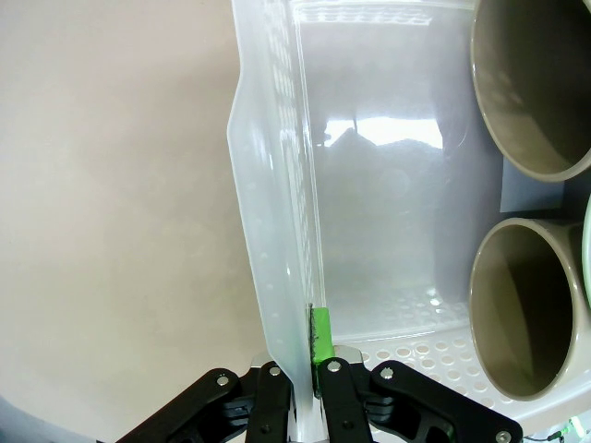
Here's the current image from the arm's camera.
Please report the distance between the lens and point (172, 145). ~0.157 m
Please report the distance between the lens and point (356, 113). ~0.150 m
Please report the distance between the lens and point (225, 277). ~0.182 m
Please report the distance between the lens and point (501, 127). ~0.136 m
Please report the distance between the lens and point (343, 250). ~0.174 m
